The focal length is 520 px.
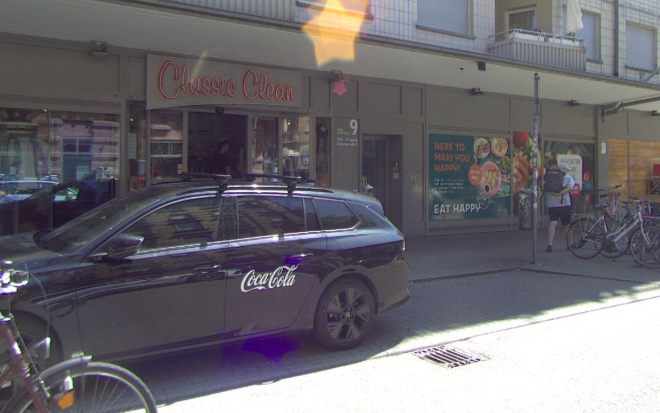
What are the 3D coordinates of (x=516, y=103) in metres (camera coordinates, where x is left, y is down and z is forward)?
(-4.86, -2.59, 13.67)

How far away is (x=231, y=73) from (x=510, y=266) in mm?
5803

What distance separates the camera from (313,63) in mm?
10143

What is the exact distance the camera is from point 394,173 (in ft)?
40.4

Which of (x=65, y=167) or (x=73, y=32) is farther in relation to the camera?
(x=65, y=167)

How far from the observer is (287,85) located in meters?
9.90

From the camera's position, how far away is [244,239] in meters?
4.42

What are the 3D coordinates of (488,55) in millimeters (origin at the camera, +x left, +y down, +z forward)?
(-3123, -2867, 10248)

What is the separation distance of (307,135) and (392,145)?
2.11 metres

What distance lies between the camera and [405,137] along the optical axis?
1207 cm

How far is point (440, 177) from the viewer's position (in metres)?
12.4

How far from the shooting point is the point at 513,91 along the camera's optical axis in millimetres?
13591

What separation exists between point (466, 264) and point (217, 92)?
5.17m

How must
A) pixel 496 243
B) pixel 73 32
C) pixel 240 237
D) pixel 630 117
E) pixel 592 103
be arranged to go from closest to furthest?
pixel 240 237 < pixel 73 32 < pixel 496 243 < pixel 592 103 < pixel 630 117

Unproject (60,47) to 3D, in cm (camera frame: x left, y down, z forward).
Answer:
(427, -241, 803)

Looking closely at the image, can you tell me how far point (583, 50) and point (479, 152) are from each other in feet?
11.3

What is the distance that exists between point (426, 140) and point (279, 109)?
3.64 metres

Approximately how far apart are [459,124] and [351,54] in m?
4.21

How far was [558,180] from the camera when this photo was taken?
10.6 metres

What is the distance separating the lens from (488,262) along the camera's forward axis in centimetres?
878

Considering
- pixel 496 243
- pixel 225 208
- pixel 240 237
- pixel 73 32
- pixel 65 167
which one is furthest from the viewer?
pixel 496 243

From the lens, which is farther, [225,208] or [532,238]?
[532,238]

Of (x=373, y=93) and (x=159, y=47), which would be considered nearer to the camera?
(x=159, y=47)
